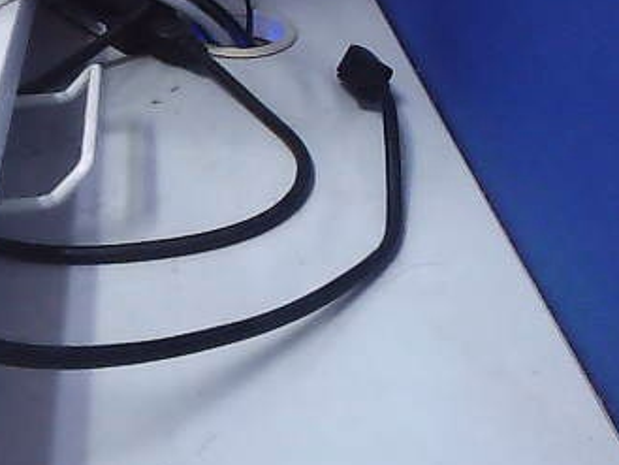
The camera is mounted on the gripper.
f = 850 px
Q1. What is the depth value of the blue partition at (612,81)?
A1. 28.0 centimetres.

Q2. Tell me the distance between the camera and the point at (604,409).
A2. 29.0 centimetres.

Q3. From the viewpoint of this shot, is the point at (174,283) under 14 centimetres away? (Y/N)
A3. N.

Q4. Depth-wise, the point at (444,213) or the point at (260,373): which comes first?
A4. The point at (260,373).

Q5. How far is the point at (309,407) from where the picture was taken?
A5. 27.2 centimetres.

